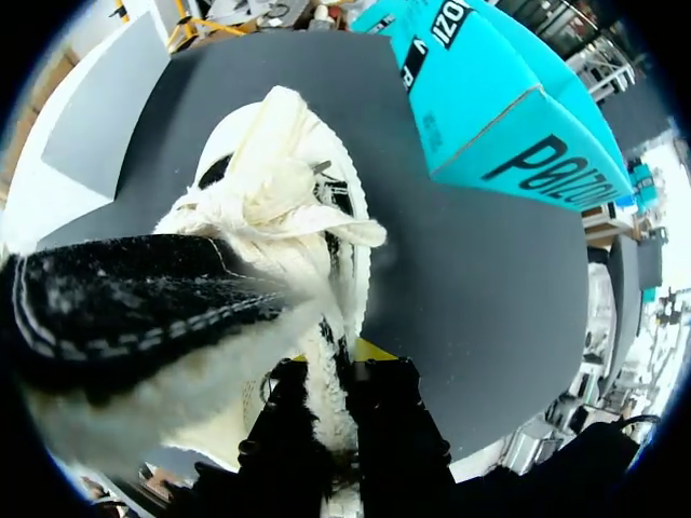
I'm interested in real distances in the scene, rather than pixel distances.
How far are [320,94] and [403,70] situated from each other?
0.125m

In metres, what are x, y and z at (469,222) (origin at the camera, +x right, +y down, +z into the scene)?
(0.131, -0.037, 0.220)

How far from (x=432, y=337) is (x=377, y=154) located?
0.188 metres

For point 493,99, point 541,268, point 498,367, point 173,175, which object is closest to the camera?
point 493,99

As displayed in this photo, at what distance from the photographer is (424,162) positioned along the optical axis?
0.220 metres

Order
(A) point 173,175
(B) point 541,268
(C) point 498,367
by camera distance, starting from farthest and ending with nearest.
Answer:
(B) point 541,268 → (C) point 498,367 → (A) point 173,175

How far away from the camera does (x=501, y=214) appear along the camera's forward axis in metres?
0.229

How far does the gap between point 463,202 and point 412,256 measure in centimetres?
9.0

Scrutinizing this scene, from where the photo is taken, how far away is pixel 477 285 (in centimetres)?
21.3

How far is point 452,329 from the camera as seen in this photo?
0.204 m

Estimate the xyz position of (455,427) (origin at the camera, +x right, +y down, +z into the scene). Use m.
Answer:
(0.129, 0.205, 0.193)

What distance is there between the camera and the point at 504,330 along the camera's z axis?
0.702 feet

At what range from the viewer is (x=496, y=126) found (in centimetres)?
11.6

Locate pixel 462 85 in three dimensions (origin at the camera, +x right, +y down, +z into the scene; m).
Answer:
(0.094, -0.140, 0.129)

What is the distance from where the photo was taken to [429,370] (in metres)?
0.196

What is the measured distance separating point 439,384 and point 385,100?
325 mm

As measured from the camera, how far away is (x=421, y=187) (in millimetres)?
216

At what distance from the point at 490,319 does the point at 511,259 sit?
78mm

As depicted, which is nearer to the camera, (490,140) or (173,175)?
(490,140)

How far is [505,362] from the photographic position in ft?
0.691

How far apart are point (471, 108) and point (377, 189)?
0.379ft

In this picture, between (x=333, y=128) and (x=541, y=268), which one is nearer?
(x=333, y=128)

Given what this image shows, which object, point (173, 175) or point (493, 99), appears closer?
point (493, 99)
